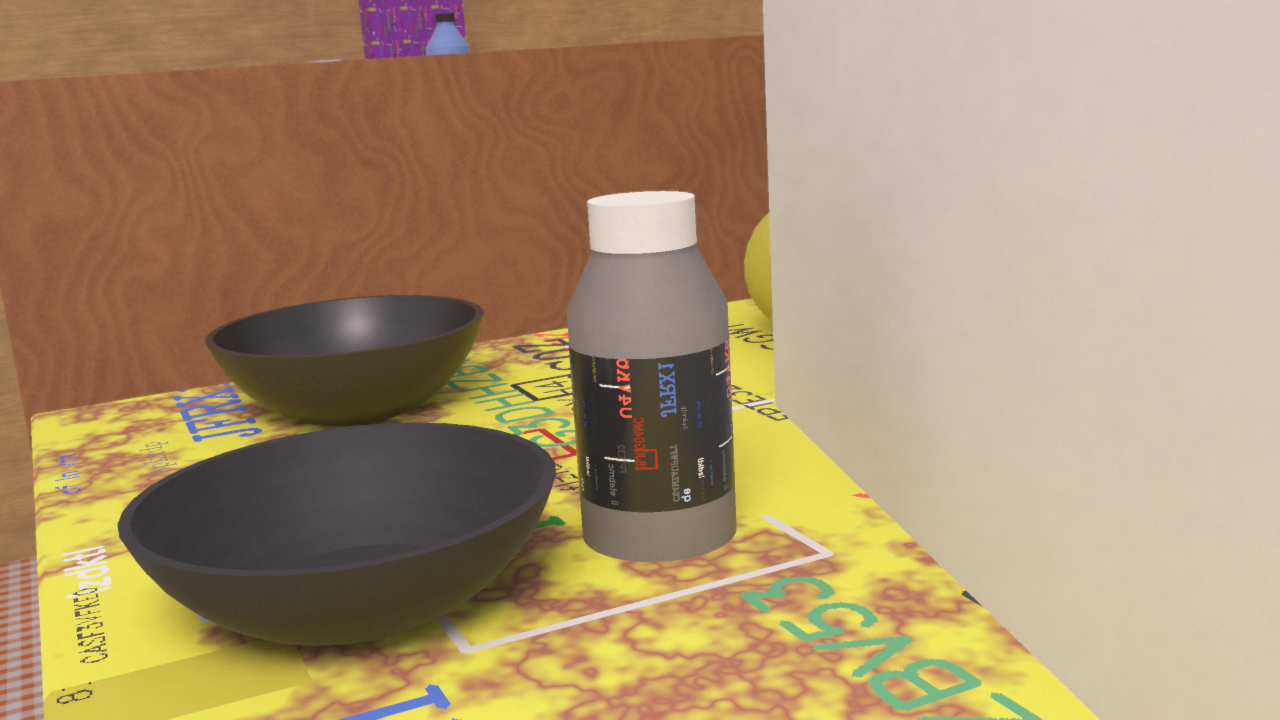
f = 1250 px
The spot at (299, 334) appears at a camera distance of 55.4 centimeters.
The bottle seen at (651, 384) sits 34.0 centimeters from the camera.
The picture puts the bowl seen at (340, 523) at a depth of 37.1 centimeters.
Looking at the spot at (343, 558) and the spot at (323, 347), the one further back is the spot at (323, 347).
